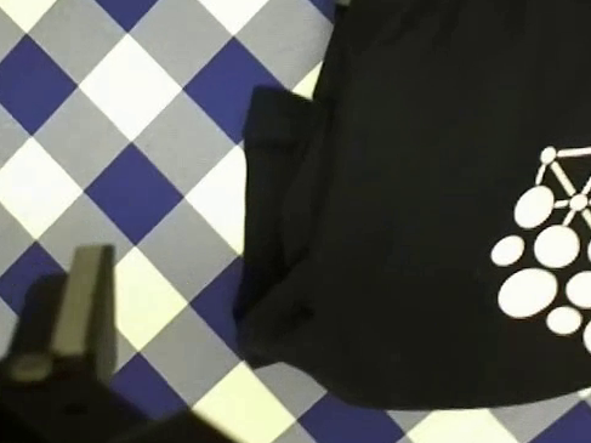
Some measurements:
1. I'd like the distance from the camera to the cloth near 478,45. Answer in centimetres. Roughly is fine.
Approximately 43 cm.
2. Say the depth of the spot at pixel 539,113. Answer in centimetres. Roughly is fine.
Roughly 43 cm.
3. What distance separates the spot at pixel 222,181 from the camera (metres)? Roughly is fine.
It's roughly 0.49 m from the lens.
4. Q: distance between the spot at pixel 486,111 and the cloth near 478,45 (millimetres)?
Approximately 31 mm.
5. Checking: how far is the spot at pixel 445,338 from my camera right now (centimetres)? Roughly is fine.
Somewhere near 47 cm.
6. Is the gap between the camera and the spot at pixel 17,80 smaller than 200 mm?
No.
